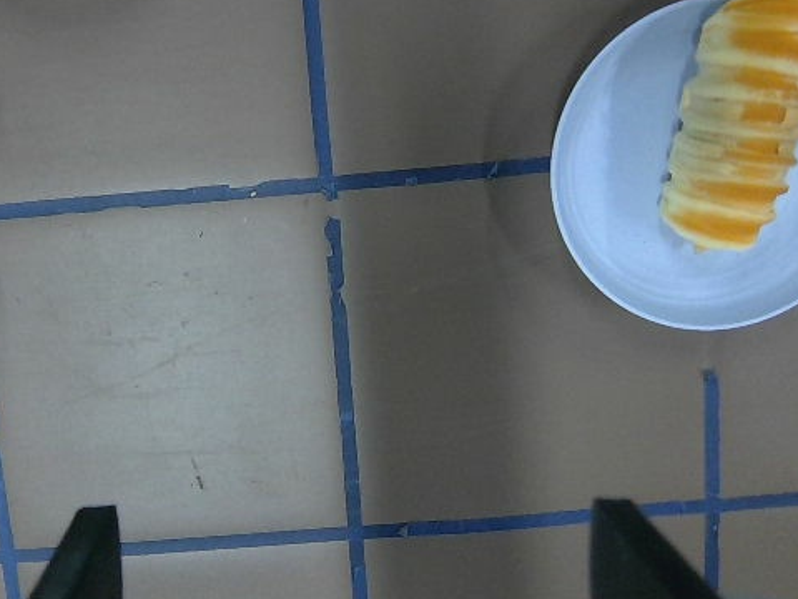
shift to point the fingers at the bread at <752, 92>: Right by 240mm / up by 110mm
the plate at <619, 123> L-R distance from jaws: Right by 189mm
Up or down in image to aim the fingers at the plate at <619, 123>: Up
the plate at <619, 123> camera depth: 476mm
the bread at <752, 92> along-axis offset from fingertips: 278mm
